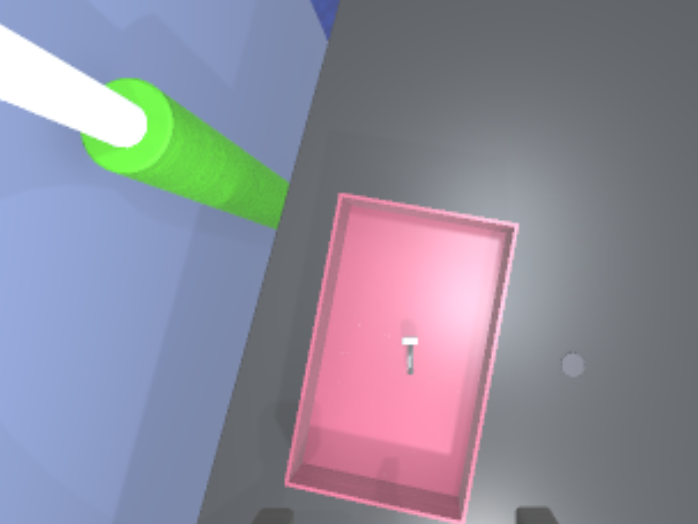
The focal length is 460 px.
depth to the surface at [198, 403] - 92.0 cm
depth to the coin at [572, 364] - 38.6 cm
depth to the tray at [366, 364] - 41.8 cm
depth to the surface at [653, 398] - 37.4 cm
depth to the surface at [430, 373] - 40.7 cm
depth to the surface at [494, 33] - 41.5 cm
the surface at [499, 382] compared to the surface at [129, 513], nearer - the surface at [499, 382]
estimated depth of the surface at [412, 240] - 41.7 cm
